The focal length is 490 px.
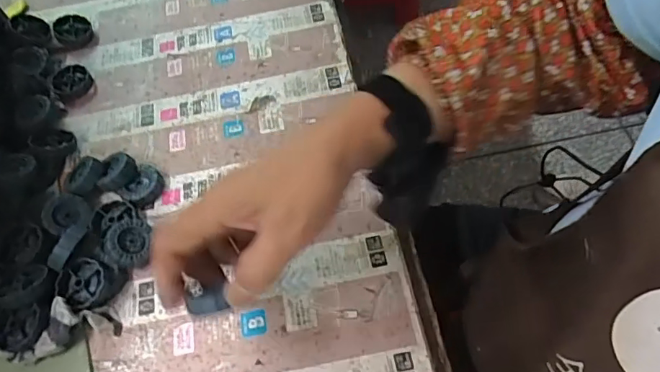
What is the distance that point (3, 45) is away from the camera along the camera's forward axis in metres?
0.492

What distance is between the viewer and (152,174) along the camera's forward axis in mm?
442

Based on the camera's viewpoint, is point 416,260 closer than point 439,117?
No

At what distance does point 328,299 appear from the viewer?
0.385m

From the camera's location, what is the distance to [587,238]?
0.972 ft

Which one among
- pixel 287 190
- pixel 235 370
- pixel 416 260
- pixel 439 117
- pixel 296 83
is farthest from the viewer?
pixel 296 83

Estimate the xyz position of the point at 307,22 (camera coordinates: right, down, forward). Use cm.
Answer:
(-2.4, -17.4, 52.3)

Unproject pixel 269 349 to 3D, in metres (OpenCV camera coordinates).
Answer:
(-0.046, 0.123, 0.370)

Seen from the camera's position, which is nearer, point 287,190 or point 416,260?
point 287,190

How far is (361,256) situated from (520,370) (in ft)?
0.465

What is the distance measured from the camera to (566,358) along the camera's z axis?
28.7 centimetres

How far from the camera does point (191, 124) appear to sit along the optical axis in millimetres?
481

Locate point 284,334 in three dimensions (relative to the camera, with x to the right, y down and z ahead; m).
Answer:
(-0.034, 0.114, 0.375)

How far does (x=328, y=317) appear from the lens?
0.379 meters

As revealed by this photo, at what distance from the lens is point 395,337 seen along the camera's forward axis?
14.41 inches

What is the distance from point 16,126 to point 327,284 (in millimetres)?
331

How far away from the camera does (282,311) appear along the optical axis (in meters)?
0.382

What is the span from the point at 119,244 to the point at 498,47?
0.319 metres

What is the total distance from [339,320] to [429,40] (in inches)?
8.43

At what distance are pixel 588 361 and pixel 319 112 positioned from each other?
0.991 feet

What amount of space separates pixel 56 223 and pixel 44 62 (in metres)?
0.196

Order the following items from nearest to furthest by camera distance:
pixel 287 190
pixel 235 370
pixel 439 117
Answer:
pixel 287 190, pixel 439 117, pixel 235 370

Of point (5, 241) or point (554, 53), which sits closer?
point (554, 53)
